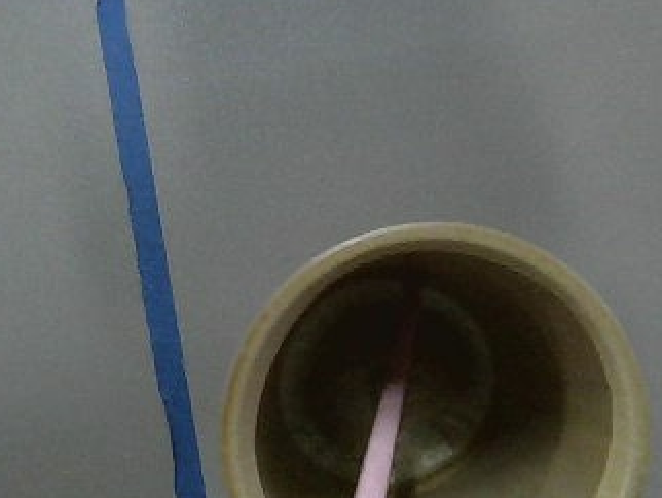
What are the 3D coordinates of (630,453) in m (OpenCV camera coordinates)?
(0.063, 0.043, 0.203)

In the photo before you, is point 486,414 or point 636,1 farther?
point 636,1

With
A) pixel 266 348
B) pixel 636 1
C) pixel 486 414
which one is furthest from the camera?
pixel 636 1

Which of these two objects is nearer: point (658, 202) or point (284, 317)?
point (284, 317)

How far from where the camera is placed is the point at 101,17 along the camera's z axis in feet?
1.024

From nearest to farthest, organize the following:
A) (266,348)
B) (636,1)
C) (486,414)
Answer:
(266,348), (486,414), (636,1)

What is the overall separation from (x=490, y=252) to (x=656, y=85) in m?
0.145

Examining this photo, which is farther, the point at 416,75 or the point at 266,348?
the point at 416,75

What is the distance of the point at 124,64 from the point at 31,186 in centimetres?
5.0

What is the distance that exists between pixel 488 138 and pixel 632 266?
0.202 feet

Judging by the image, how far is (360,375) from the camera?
30.0 cm

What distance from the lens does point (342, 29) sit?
0.313 m

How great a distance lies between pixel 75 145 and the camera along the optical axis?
12.22 inches

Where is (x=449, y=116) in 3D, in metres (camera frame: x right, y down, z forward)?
(0.038, -0.043, 0.312)

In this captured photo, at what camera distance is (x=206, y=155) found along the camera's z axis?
0.311 metres

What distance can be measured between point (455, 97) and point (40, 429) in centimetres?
17.4

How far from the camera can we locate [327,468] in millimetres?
293

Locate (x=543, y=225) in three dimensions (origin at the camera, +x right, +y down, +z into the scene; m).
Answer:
(0.068, -0.007, 0.311)

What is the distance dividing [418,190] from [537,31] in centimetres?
6.3

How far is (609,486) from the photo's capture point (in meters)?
0.195

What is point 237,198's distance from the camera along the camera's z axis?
1.018ft

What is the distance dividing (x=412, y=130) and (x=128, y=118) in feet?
0.304

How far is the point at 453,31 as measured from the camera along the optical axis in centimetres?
31.3
